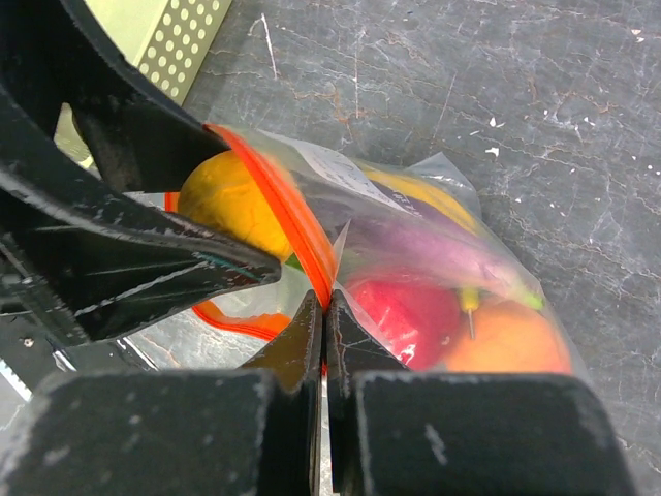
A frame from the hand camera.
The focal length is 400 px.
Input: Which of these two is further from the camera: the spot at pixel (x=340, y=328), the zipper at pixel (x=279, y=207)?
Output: The zipper at pixel (x=279, y=207)
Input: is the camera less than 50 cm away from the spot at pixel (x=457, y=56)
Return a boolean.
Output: True
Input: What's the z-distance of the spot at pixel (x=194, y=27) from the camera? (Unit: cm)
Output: Approximately 35.3 cm
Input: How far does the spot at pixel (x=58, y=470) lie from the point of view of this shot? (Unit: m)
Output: Approximately 0.030 m
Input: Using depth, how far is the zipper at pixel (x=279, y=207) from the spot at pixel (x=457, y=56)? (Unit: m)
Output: Approximately 0.293 m
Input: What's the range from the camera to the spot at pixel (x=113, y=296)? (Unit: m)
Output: Approximately 0.143 m
